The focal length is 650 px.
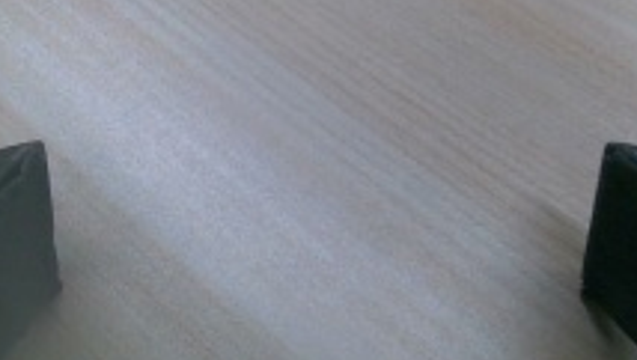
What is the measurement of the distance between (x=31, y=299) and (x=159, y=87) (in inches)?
1.83

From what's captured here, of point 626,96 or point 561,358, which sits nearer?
point 561,358

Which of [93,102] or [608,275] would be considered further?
[93,102]

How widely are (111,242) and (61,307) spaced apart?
0.01m

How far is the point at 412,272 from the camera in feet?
0.35

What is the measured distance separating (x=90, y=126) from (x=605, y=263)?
0.276 feet

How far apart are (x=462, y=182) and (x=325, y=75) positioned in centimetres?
3.1

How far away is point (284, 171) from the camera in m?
0.11

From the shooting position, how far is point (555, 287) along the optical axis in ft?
0.35

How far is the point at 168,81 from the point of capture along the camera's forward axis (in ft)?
0.39

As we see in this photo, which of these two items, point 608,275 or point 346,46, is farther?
point 346,46

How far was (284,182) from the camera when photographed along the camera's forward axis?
110 mm

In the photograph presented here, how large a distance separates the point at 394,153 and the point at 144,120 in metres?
0.04

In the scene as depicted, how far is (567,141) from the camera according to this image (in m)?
0.12

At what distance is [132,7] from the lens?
124 millimetres

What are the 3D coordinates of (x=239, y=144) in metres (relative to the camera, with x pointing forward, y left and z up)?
(0.113, 0.014, 0.006)

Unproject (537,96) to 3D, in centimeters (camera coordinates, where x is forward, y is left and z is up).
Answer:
(12.2, -4.0, 1.5)

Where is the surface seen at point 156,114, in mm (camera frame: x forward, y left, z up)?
(114, 29, 12)

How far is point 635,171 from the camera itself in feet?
0.27

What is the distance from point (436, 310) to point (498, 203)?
0.02 m

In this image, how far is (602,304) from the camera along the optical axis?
4.06 inches
